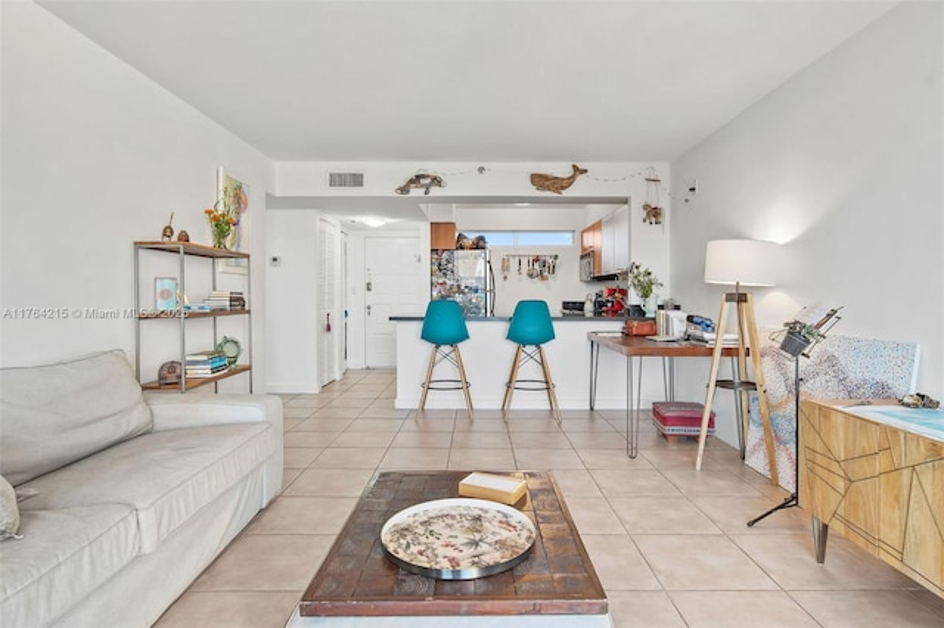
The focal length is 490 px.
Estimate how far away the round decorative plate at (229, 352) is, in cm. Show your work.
Edge pixels: (230, 336), (230, 365)
Physical size ≈ 21.4 cm
Apparent size = 365 − 336 = 29 px
Depth = focal length × physical size / apparent size = 490 × 21.4 / 29 = 361.6 cm
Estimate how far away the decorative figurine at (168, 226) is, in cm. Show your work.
Edge pixels: (171, 211), (171, 241)
Physical size ≈ 18.1 cm
Apparent size = 241 − 211 = 30 px
Depth = focal length × physical size / apparent size = 490 × 18.1 / 30 = 295.6 cm
